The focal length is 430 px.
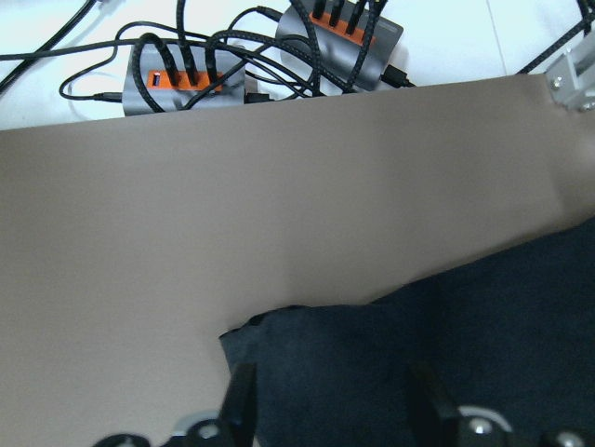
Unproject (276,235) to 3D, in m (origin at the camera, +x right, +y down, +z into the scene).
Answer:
(-0.011, 0.005, 0.231)

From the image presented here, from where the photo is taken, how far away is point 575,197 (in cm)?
24.1

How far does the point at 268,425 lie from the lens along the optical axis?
0.662 feet

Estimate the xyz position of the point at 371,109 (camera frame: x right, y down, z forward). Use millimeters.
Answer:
(42, -67, 248)

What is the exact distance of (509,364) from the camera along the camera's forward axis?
203 mm

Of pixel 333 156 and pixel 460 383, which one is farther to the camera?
pixel 333 156

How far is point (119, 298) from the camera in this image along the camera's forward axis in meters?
0.225

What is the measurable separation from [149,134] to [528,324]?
8.86 inches

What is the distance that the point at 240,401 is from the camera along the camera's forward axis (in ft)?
0.401

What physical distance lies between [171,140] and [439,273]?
16.4 cm

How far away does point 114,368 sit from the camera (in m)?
0.217

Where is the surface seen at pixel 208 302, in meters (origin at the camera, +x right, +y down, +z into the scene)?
(-0.046, 0.039, 0.224)

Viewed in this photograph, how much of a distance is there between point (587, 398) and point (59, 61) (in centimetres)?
40.7

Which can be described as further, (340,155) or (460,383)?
(340,155)

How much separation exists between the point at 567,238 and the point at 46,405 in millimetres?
276

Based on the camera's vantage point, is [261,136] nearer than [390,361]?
No

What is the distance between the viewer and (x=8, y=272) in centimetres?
23.1

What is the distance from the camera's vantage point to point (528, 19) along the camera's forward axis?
1.200ft

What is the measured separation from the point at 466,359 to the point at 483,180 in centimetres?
9.7

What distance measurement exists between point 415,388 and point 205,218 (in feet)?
0.467

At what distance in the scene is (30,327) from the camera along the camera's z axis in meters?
0.223
